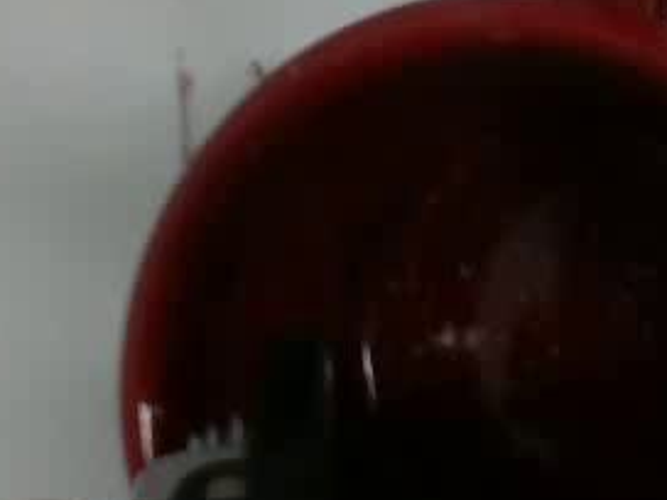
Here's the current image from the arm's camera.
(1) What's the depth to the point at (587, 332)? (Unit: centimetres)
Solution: I'd say 25.4 centimetres.
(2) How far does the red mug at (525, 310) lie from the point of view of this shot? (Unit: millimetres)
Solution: Roughly 257 millimetres.
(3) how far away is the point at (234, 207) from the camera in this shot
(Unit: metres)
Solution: The point at (234, 207) sits about 0.198 metres away.
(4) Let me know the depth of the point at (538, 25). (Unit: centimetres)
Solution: Around 17.8 centimetres.
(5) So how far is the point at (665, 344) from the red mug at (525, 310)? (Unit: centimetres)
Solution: That's roughly 2.5 centimetres.
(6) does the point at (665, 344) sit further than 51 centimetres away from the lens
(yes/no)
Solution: no
